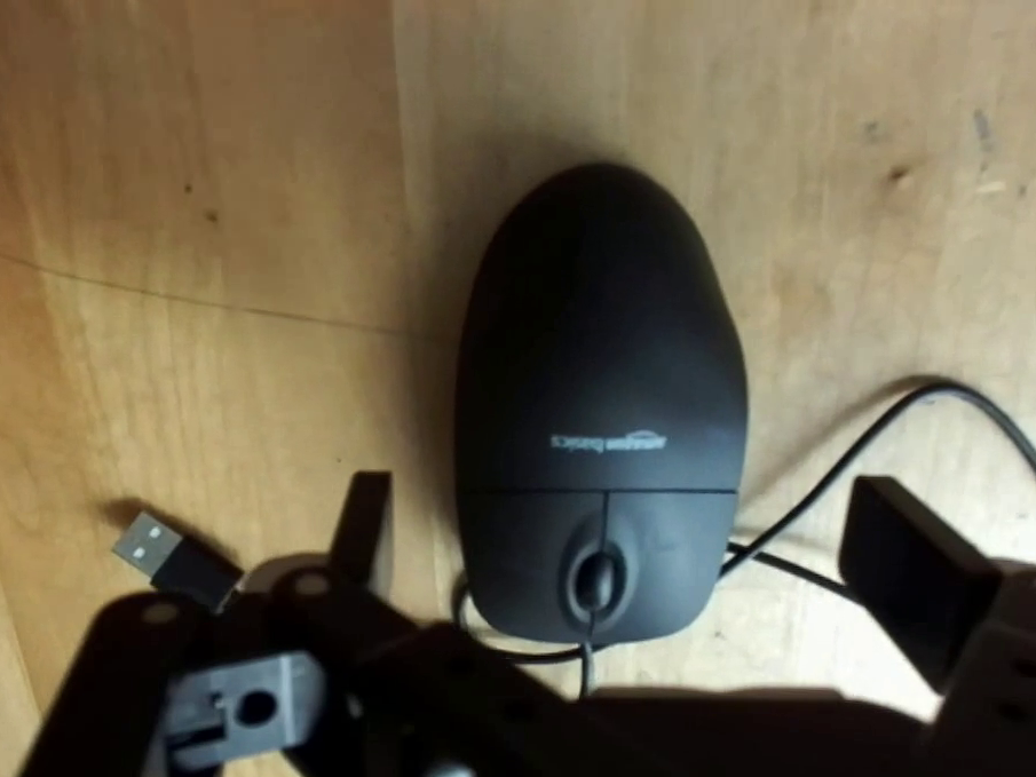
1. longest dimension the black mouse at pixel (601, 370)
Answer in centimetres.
10 cm
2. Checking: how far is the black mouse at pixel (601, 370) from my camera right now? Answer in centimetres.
16 cm
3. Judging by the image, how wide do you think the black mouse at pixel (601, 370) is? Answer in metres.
0.06 m
